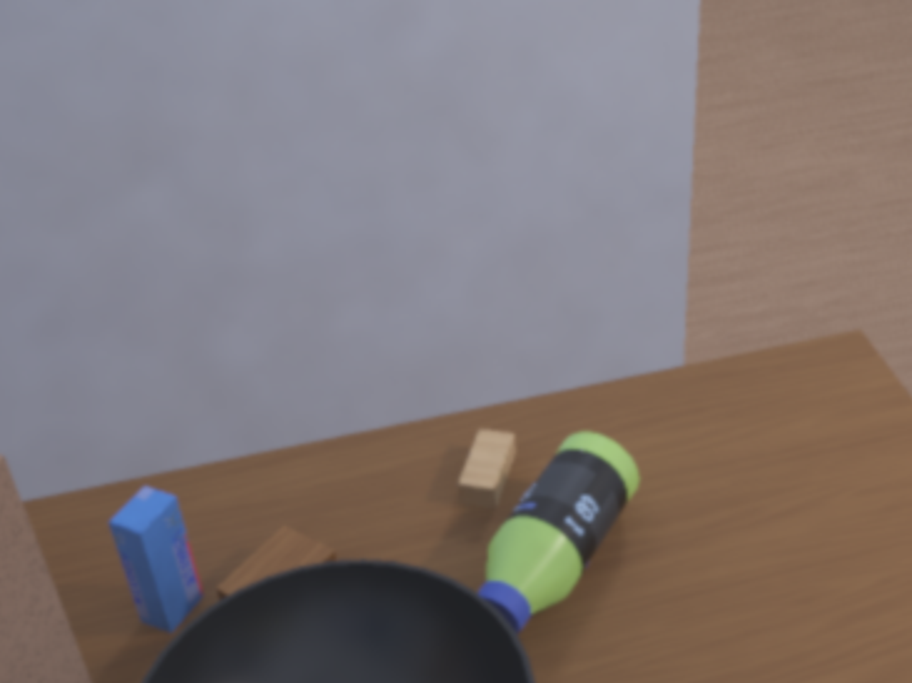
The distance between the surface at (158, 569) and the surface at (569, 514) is 22.1 centimetres.
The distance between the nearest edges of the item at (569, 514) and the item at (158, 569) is 15.8 centimetres.
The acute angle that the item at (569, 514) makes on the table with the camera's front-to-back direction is 33 deg.
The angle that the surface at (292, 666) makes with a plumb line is 48 deg.
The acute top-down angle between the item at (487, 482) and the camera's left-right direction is 74 deg.
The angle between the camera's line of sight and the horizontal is 38 deg.
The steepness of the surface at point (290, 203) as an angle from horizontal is 90 deg.
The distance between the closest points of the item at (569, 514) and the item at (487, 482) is 2.7 centimetres.
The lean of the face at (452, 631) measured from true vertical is 32 deg.
